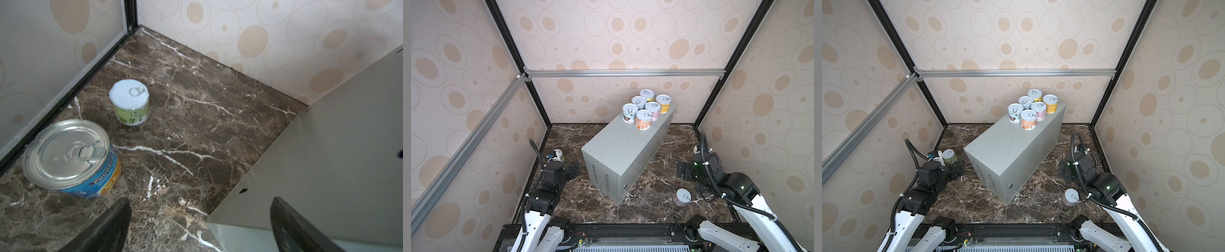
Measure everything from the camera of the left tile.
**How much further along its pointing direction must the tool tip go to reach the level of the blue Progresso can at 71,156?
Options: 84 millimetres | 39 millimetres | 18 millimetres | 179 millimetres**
84 millimetres

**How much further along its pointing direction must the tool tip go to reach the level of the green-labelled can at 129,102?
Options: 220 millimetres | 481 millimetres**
220 millimetres

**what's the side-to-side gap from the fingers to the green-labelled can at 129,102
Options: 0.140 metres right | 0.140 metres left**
0.140 metres left

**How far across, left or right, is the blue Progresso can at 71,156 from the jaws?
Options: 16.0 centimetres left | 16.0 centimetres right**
16.0 centimetres left

